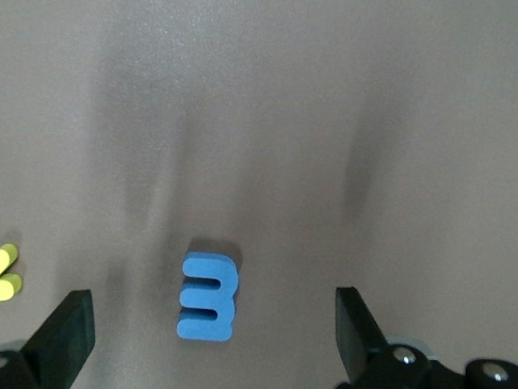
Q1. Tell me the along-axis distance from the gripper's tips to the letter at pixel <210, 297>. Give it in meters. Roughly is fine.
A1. 0.01 meters from the fingertips.

